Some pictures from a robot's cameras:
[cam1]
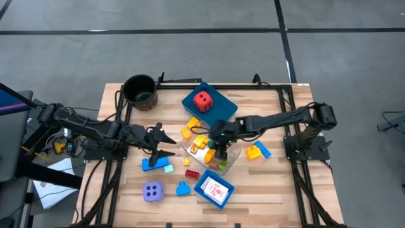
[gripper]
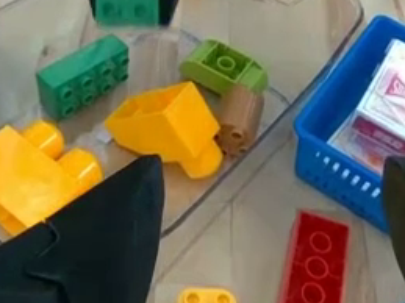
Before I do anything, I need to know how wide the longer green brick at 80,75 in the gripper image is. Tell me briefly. About 38 millimetres across.
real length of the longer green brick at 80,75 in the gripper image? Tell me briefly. About 69 millimetres, I think.
